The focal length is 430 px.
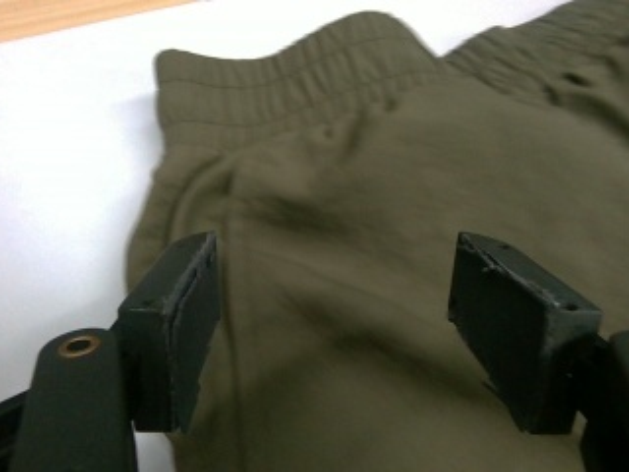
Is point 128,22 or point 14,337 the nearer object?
point 14,337

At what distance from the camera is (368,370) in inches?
5.27

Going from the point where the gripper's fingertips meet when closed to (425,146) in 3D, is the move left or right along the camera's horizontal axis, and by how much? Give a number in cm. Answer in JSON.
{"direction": "right", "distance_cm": 4.2}

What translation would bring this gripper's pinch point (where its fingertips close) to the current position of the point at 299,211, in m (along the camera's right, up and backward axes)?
(-0.011, 0.017, -0.052)

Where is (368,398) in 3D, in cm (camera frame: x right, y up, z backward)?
(1.7, -5.0, -13.3)

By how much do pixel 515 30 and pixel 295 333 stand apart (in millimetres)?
228

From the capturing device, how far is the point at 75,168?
17.4 cm

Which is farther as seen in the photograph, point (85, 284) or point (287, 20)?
point (287, 20)

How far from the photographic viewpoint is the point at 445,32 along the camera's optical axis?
26.8 centimetres

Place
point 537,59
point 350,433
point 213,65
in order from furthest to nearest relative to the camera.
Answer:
1. point 537,59
2. point 213,65
3. point 350,433

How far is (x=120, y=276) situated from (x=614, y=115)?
22.9 centimetres

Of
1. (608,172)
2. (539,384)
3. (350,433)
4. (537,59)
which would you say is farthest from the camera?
(537,59)

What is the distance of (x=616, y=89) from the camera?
0.217m

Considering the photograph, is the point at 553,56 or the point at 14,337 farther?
the point at 553,56

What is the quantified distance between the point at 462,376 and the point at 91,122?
18.3 centimetres

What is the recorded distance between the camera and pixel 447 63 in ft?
0.771

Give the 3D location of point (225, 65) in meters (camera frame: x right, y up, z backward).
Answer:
(-0.044, 0.084, -0.208)

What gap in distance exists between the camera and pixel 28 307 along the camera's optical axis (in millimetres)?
141

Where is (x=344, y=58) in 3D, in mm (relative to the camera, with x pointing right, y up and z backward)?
(15, 88, -212)

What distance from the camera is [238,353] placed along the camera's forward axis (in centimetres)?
13.0

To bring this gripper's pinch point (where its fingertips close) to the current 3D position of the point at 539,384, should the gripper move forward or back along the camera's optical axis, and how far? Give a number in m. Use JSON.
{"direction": "back", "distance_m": 0.042}

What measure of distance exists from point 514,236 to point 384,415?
8.7cm

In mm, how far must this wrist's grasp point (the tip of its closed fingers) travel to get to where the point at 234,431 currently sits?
53

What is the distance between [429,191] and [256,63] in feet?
0.355

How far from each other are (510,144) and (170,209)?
0.479 feet

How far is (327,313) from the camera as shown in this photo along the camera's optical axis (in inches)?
5.54

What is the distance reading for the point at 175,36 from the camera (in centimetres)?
23.0
